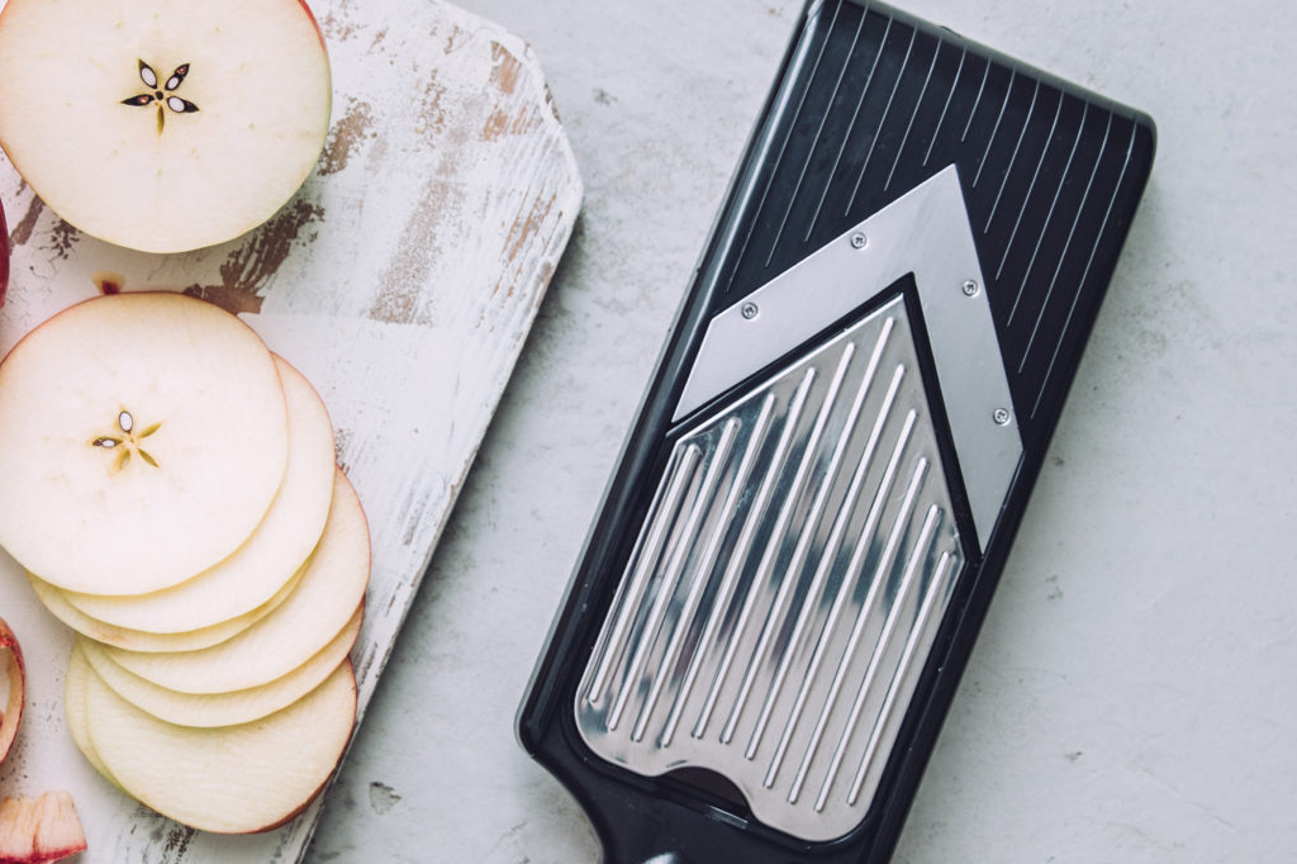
What's the distance to point column 462, row 603 from the camera position in cm?
Answer: 47.5 centimeters.
I'd like the distance from the camera to the stack of apple slice at column 184, row 549. Give it in cm.
Answer: 43.8 centimeters.
How far do you reckon point column 350, row 257 is from the apple slice at column 161, row 84 in cm?
Answer: 6.4 centimeters.
how far away is the apple slice at column 161, row 84 from the camera in this shot
Give it in cm.
Answer: 43.3 centimeters.
How far is point column 350, row 257 from me, looking through this camera in cm?
Answer: 46.4 centimeters.
the depth at the metal slicing blade plate at column 788, row 585 in cm?
Answer: 44.9 centimeters.
Estimate the distance between the camera and the mandoline slicer at column 793, row 541. Give it in cm.
Answer: 45.0 centimeters.
Let me know the depth of point column 1295, row 839. Give it in cm.
Answer: 49.0 centimeters.
